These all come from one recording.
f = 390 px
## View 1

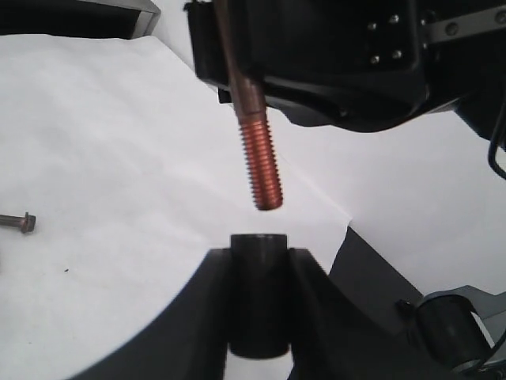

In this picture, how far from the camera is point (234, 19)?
about 11.9 centimeters
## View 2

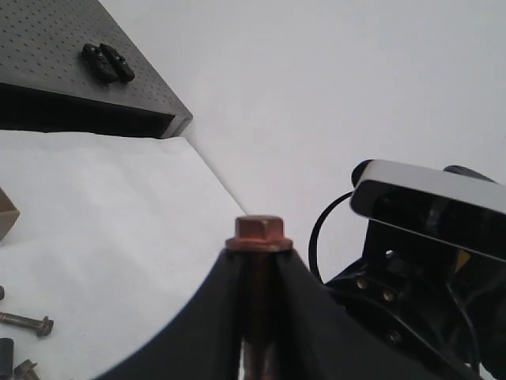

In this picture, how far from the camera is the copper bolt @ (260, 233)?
about 10.9 centimeters
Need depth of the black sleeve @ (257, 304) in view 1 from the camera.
about 10.3 centimeters
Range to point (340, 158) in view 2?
about 82.0 centimeters
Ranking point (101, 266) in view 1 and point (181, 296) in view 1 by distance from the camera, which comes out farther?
point (101, 266) in view 1
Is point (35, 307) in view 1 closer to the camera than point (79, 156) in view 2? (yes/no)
yes
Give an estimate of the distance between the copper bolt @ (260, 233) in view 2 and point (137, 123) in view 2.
about 79.9 centimeters
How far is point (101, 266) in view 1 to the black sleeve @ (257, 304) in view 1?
about 35.3 centimeters
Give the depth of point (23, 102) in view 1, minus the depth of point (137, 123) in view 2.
-34.1 centimeters
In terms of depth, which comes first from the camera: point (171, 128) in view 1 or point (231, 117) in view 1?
point (171, 128) in view 1
